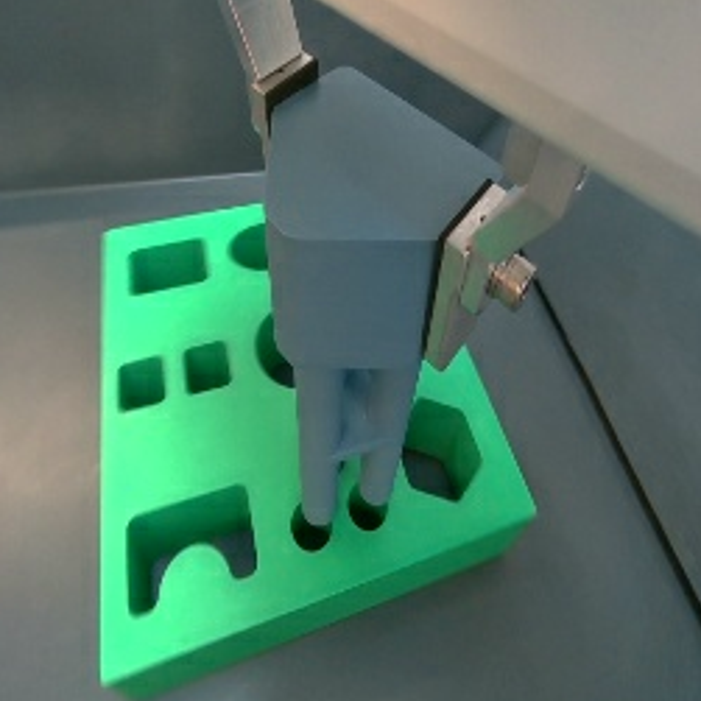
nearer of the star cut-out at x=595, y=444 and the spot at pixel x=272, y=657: No star cut-out in view.
prongs position in the image: x=378, y=470
